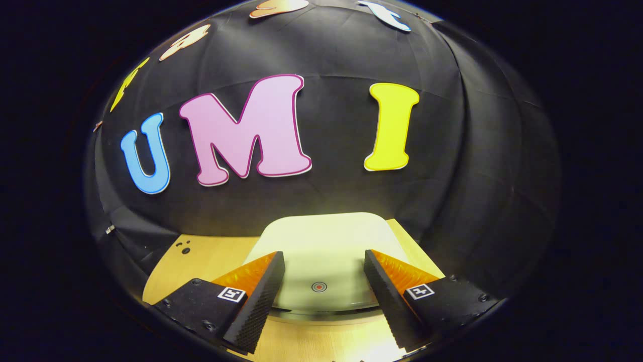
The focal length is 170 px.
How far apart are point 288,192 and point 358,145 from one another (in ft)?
0.82

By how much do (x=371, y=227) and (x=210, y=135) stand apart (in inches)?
17.52

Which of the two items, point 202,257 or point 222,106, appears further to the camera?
point 202,257

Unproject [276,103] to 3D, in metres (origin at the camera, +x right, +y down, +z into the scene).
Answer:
(-0.106, -0.221, 0.325)

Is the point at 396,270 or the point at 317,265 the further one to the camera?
the point at 317,265

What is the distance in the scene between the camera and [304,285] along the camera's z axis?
0.454 feet

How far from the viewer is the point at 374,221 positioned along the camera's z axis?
25.3 cm

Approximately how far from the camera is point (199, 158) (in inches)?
14.18

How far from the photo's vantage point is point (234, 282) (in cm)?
7.9

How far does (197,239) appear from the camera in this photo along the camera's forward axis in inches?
23.45

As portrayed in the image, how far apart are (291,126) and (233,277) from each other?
0.36 m

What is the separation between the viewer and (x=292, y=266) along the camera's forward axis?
167mm

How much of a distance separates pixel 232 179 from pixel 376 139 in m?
0.43

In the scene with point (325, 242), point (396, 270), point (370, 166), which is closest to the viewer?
point (396, 270)

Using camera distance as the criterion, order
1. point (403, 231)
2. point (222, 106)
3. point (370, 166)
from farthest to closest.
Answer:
point (403, 231) → point (370, 166) → point (222, 106)

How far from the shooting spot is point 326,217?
0.28 metres

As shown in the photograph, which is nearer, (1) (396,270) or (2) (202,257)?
(1) (396,270)

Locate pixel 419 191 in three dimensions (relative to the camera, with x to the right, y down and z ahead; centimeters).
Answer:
(36.9, 2.3, 52.9)

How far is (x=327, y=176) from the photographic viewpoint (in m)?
0.45

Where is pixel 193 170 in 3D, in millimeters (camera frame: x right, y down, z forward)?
(-389, -52, 376)

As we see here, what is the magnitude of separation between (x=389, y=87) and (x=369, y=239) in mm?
413

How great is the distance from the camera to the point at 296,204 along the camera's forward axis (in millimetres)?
496

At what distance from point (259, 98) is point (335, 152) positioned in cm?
25.2
